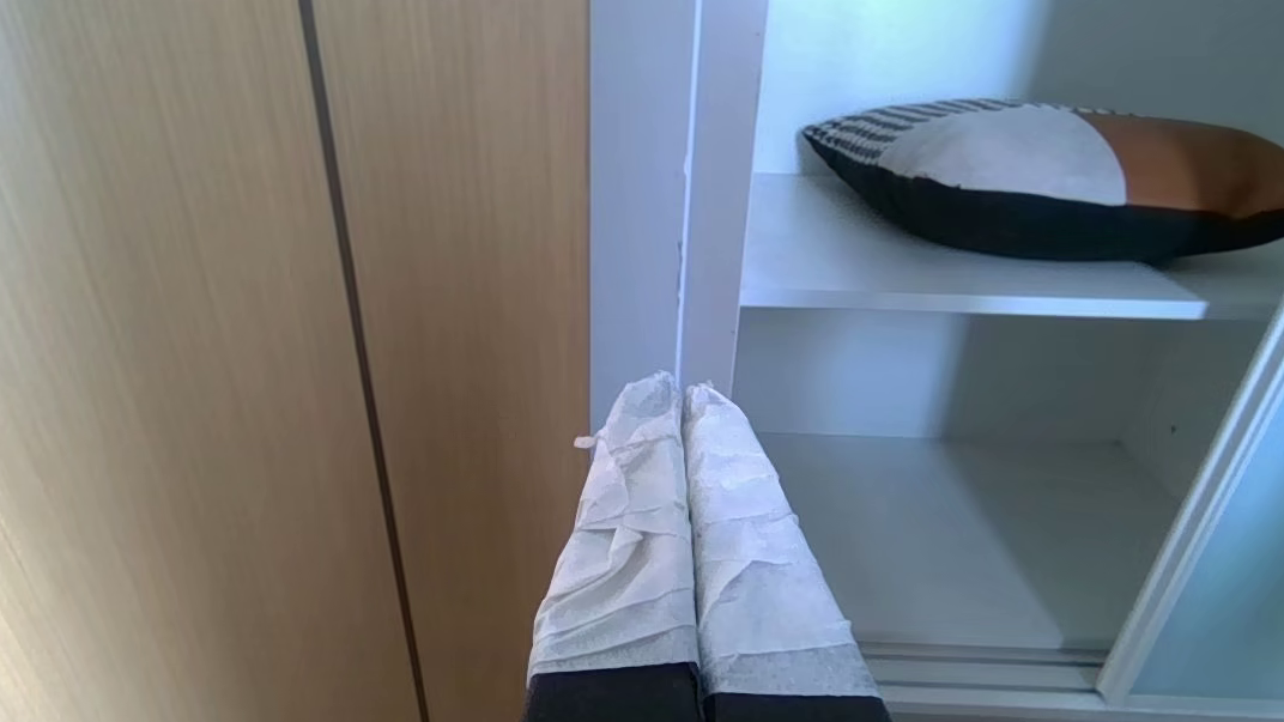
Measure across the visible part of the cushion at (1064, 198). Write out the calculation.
True size: about 15.7 cm
Edges: (1058, 259), (1073, 109)
Size in the image = sqrt((1073 - 1058)^2 + (259 - 109)^2) = 151 px
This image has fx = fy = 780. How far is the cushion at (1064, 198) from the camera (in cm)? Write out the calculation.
Depth = focal length * true size / size in the image = 780 * 15.7 / 151 = 81.1 cm
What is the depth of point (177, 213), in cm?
59.8
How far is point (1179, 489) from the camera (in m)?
1.131
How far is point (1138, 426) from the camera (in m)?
1.255
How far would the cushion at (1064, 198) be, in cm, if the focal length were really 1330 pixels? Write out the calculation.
Depth = focal length * true size / size in the image = 1330 * 15.7 / 151 = 138.3 cm
